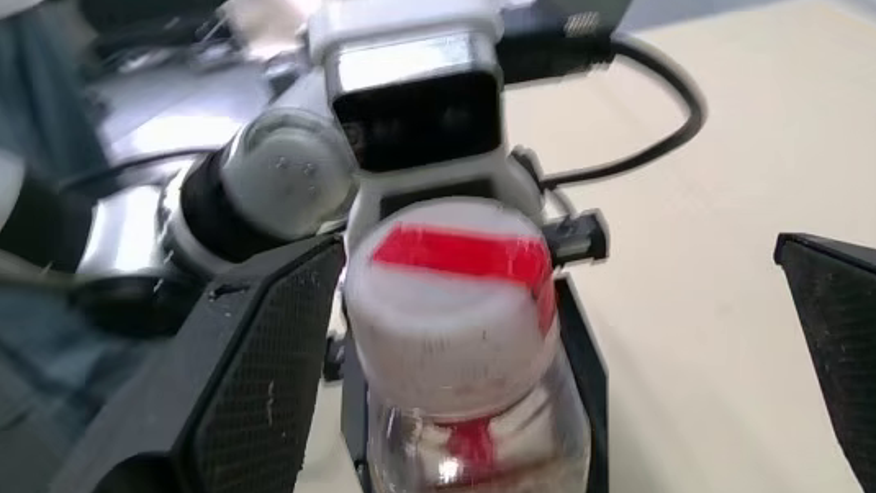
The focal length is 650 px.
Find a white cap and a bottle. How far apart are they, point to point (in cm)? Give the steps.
White cap: pixel (447, 284), depth ≈ 9.8 cm
Bottle: pixel (480, 441), depth ≈ 10.6 cm
Gap across the image ≈ 2.7 cm
Depth gap = 10.6 - 9.8 = 0.8 cm
Total distance = sqrt(gap across the image^2 + depth gap^2) = sqrt(2.7^2 + 0.8^2) = 2.8 cm
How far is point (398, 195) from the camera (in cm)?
16.4
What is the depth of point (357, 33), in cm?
14.3
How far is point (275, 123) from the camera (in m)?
0.244
